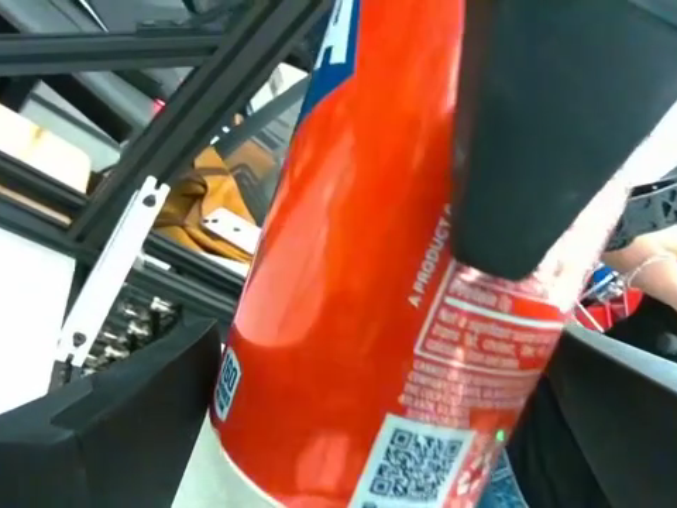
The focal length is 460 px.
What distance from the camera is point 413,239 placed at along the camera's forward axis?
69 mm

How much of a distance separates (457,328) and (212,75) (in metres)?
0.32

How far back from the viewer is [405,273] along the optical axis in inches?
2.75

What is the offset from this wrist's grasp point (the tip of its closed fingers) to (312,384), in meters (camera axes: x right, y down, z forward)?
(-0.014, 0.002, -0.034)

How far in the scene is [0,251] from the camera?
34.6 centimetres

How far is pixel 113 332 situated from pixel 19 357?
0.470ft

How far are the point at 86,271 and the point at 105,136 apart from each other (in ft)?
0.78

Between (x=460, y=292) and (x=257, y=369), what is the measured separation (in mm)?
38

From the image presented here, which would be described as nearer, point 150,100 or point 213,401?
point 213,401

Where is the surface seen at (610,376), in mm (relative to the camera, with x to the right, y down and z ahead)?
(50, 22, 83)

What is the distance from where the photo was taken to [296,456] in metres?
0.08

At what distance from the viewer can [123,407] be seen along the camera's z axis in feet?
0.22

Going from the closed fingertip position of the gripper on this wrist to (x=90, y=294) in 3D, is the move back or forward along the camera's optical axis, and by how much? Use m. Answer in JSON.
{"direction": "forward", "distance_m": 0.233}

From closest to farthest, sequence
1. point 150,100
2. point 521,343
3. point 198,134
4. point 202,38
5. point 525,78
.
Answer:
point 525,78 < point 521,343 < point 202,38 < point 198,134 < point 150,100

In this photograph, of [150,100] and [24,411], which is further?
[150,100]

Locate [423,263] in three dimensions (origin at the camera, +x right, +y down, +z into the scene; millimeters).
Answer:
(13, 1, 69)

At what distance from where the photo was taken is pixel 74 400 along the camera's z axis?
6.7cm

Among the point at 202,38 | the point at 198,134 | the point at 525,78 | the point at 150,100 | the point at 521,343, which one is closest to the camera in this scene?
the point at 525,78

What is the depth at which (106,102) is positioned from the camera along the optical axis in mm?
521

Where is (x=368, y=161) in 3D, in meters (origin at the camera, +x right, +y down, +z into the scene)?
(0.005, -0.014, 0.071)

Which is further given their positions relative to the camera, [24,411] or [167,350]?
[167,350]

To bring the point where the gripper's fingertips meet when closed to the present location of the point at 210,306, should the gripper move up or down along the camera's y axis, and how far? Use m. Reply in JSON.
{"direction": "down", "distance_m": 0.035}

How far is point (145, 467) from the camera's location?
0.07 meters

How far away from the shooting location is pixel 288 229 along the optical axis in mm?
79

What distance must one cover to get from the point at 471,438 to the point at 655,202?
386mm

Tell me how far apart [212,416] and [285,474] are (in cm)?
2.1

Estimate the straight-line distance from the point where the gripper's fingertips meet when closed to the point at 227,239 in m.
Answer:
0.83
